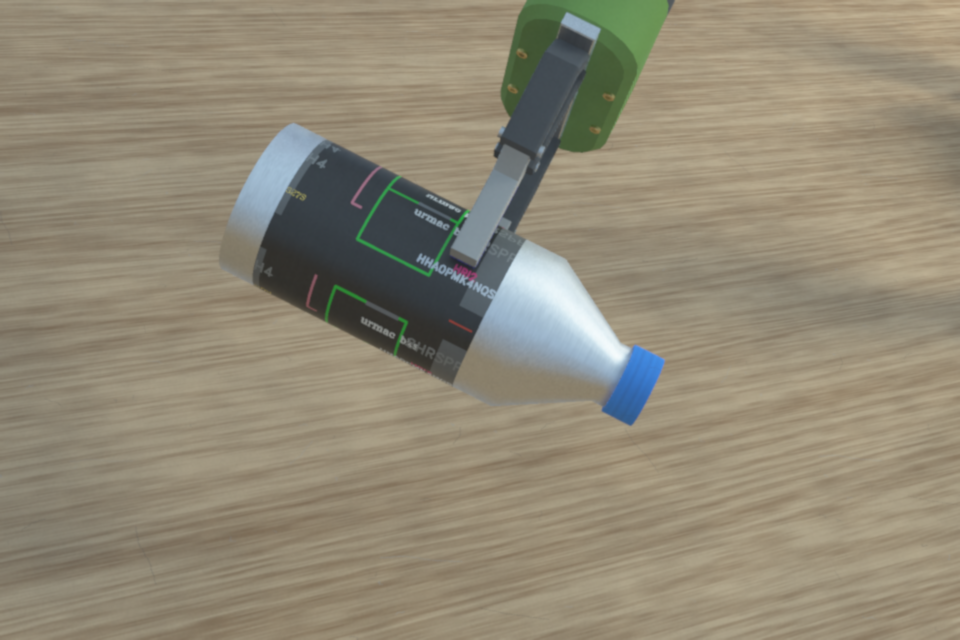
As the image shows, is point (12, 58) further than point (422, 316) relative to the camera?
Yes

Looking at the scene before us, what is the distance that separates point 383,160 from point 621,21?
0.395m

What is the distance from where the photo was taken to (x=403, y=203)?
53.0 centimetres

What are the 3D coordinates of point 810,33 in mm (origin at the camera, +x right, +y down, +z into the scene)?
(304, -263, 1263)

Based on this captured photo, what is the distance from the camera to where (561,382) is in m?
0.533

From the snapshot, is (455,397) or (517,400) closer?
(517,400)

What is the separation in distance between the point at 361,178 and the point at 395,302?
5.1cm

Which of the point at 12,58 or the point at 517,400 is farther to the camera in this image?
the point at 12,58

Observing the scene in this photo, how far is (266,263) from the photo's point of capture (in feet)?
1.743

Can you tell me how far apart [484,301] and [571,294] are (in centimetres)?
3.6

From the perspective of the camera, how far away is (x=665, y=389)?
75.7 centimetres

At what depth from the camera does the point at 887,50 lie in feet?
4.155

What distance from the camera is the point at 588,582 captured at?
2.041 ft

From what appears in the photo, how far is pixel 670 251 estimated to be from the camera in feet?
2.896

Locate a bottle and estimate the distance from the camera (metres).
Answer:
(419,295), 0.521 metres

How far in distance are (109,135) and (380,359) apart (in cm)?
26.3

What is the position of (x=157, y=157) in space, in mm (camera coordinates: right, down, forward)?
(-200, -101, 852)

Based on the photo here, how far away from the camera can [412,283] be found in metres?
0.521
